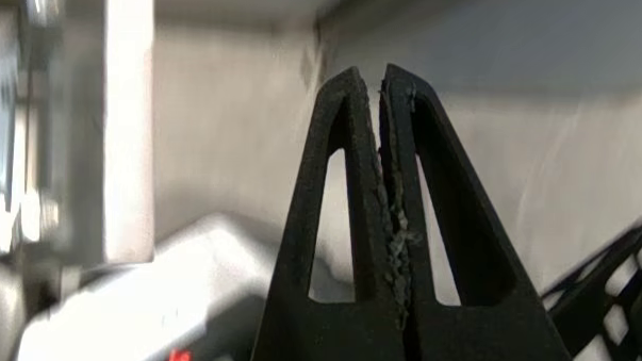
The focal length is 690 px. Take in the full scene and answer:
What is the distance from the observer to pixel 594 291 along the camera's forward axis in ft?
1.747

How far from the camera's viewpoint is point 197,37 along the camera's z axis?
1.076 m

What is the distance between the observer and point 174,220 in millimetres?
1027

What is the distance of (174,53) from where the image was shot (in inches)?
41.77

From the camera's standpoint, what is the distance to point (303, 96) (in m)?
1.124

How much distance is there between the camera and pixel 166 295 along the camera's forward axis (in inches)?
30.16

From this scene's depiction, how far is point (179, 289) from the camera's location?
775mm
